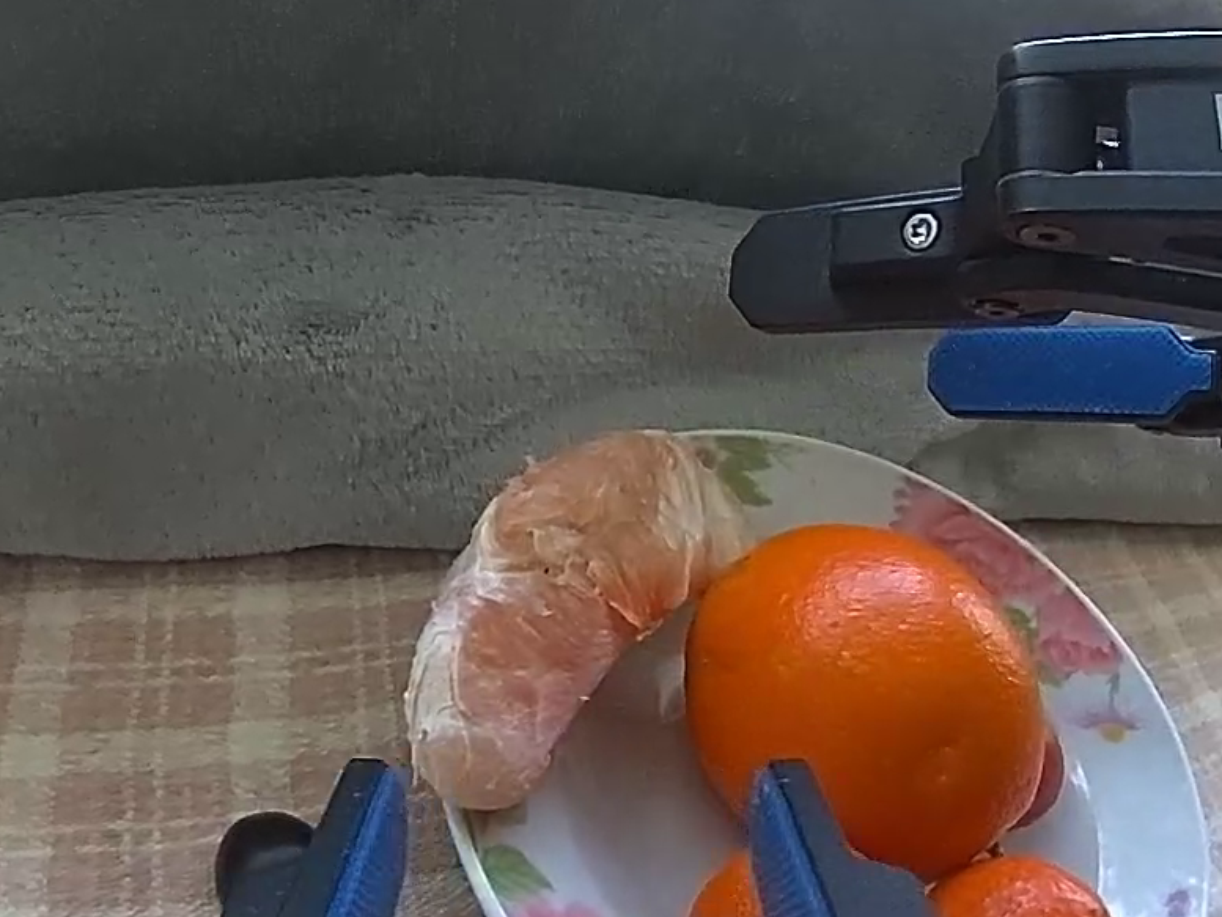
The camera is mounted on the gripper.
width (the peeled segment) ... 3.3 cm
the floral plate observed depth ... 16.5 cm
